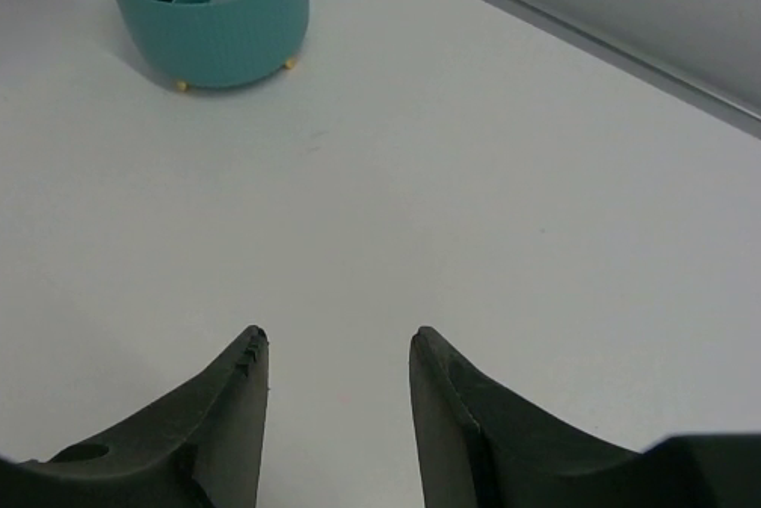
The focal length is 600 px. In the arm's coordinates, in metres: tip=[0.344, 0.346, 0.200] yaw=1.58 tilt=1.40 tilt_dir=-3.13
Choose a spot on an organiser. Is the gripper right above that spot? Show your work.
Organiser: pixel (230, 29)
Going straight down, the gripper lands at: (344, 495)
Gap right in the picture: about -0.077 m
Gap up in the picture: about 0.290 m
Picture right, in the arm's axes = (cos(yaw), sin(yaw)) = (cos(1.58), sin(1.58)) = (-0.009, 1.000)
Picture up, in the arm's axes = (-sin(yaw), cos(yaw)) = (-1.000, -0.009)
Move = gap right * picture right + gap up * picture up = -0.077 * (-0.009, 1.000) + 0.290 * (-1.000, -0.009) = (-0.289, -0.080) m
Target = tip + move = (0.344, 0.346) + (-0.289, -0.080) = (0.055, 0.266) m
Length of the move = sqrt((-0.289)^2 + (-0.080)^2) = 0.300 m
Lined up (within 0.02 m)? 0.300 >= 0.02, so no
